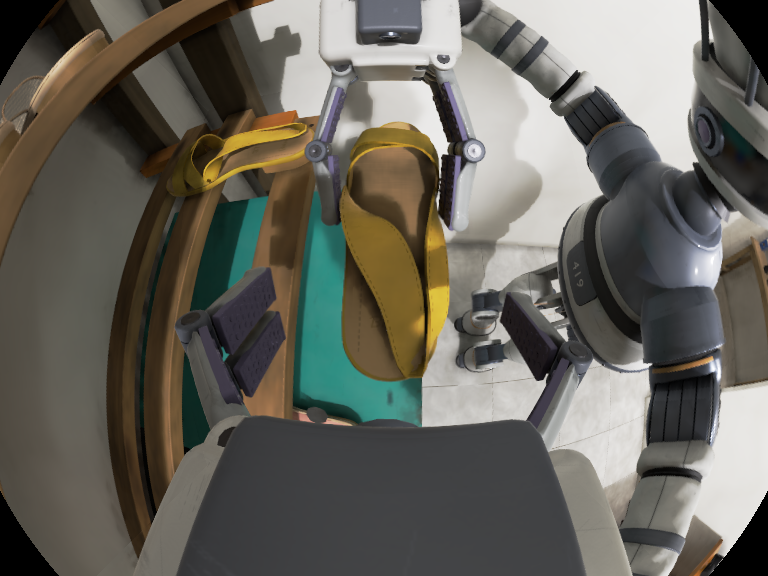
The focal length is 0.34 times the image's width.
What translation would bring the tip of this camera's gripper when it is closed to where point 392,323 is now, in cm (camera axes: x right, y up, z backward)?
(0.2, -1.1, -1.8)

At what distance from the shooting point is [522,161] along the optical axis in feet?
2.414

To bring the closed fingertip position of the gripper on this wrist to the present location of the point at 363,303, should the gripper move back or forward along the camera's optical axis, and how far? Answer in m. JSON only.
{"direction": "forward", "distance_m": 0.030}

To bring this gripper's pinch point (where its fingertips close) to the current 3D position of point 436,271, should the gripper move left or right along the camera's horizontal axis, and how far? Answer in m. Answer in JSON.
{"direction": "right", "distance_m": 0.029}

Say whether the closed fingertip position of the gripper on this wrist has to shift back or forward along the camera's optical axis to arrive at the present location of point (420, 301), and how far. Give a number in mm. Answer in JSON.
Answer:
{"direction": "forward", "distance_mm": 22}

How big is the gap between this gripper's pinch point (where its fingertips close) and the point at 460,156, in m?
0.096

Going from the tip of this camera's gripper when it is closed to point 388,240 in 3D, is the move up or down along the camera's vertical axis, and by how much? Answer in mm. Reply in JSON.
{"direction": "up", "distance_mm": 38}

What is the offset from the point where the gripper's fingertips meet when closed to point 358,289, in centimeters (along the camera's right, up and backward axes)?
(-1.9, 0.8, -3.3)

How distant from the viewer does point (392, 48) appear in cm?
10.2

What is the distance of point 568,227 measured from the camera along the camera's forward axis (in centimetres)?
37.8

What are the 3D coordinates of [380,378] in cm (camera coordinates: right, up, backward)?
(-0.2, -5.3, -14.8)

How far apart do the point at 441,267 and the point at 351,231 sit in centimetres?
6.0

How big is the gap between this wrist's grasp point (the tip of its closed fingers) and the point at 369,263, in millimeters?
32

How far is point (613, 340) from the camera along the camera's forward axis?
0.892 ft

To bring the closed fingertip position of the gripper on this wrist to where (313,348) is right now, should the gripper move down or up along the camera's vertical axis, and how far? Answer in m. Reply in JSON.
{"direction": "down", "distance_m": 0.077}

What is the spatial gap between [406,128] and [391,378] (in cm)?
22.4

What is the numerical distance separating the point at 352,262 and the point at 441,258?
58 mm

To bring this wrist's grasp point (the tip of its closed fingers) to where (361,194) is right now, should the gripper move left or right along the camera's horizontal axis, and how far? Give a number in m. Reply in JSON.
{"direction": "left", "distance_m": 0.021}

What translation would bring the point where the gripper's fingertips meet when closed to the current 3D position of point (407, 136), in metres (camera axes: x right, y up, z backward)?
(0.014, 0.124, -0.042)

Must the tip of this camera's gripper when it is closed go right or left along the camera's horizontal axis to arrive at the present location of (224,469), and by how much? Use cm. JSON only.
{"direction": "left", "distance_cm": 1.7}
